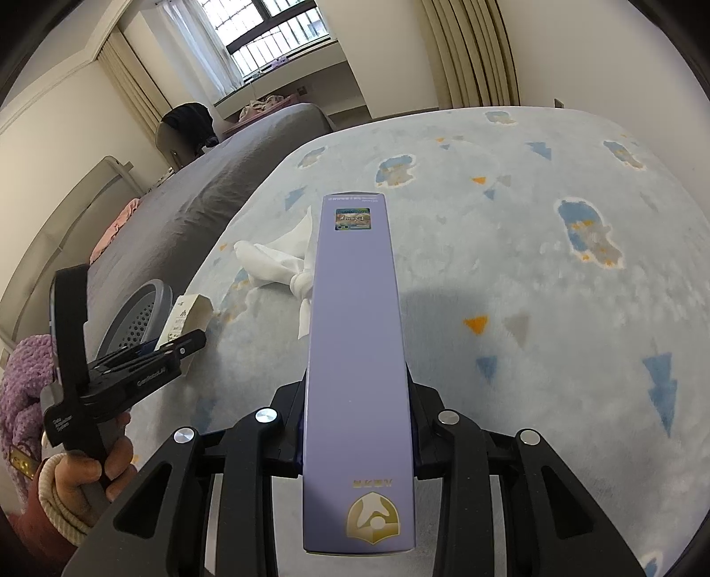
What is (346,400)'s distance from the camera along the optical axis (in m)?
0.079

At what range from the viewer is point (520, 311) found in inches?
6.07

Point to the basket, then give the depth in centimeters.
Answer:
(142, 315), 41.8 centimeters

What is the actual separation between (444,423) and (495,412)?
0.076 m

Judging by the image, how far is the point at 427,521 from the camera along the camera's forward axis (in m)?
0.104

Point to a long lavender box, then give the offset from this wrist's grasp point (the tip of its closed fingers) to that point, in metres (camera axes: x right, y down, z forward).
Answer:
[355, 333], offset (-0.002, -0.026, -0.038)

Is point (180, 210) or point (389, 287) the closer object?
point (389, 287)

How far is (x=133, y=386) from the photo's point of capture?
126mm

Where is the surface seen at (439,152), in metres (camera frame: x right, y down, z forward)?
(0.108, -0.196, 0.306)

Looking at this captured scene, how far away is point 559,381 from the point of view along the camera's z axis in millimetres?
120

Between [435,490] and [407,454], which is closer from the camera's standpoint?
[407,454]

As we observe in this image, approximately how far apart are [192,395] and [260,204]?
0.991 ft

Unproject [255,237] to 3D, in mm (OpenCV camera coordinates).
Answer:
(-132, -85, 331)

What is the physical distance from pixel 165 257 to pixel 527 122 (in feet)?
2.476

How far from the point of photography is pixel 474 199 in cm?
23.0

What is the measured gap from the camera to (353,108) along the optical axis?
2.067 metres

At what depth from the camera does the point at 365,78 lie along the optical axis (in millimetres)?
1400

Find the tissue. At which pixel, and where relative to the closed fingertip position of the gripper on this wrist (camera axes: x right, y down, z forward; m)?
[275, 262], offset (-0.068, -0.070, 0.086)

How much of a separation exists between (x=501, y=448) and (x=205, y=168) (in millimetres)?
1064

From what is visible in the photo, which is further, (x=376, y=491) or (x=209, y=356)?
(x=209, y=356)
